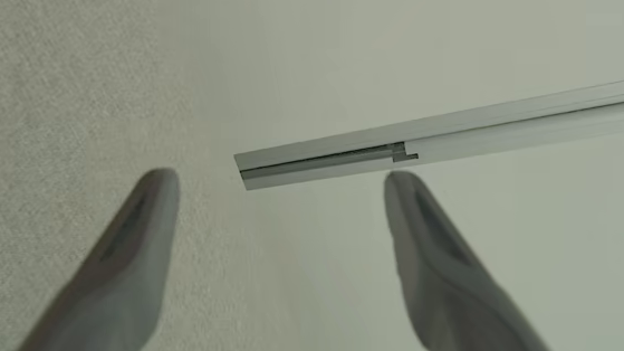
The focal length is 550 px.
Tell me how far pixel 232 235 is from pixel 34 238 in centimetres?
20.0

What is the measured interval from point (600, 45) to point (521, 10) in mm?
106

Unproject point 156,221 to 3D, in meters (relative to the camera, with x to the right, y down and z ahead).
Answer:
(-0.026, 0.008, 0.089)

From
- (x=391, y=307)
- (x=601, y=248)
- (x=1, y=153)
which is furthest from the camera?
(x=391, y=307)

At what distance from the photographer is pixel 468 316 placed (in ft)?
0.247

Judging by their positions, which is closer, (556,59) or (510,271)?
(556,59)

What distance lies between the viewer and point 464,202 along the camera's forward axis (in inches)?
30.76

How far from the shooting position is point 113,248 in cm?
8.4

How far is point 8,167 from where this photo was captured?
19.1 centimetres

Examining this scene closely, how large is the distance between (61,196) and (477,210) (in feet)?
2.180

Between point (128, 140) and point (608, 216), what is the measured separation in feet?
2.363

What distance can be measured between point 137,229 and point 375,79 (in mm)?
639

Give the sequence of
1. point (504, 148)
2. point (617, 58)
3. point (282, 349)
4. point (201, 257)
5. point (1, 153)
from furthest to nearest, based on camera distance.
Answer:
point (504, 148)
point (617, 58)
point (282, 349)
point (201, 257)
point (1, 153)

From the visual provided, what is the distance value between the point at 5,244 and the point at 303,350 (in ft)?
1.332

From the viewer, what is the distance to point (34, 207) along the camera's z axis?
200 mm

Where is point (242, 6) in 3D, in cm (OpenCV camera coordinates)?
(-8.7, -21.0, 66.8)

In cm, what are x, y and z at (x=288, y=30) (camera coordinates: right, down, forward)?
(-3.1, -18.2, 67.9)

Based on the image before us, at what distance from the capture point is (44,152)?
0.688ft

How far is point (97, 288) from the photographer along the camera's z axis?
0.250 ft

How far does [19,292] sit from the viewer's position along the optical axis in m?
0.188

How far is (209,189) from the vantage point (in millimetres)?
365

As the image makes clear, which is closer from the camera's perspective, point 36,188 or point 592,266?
point 36,188
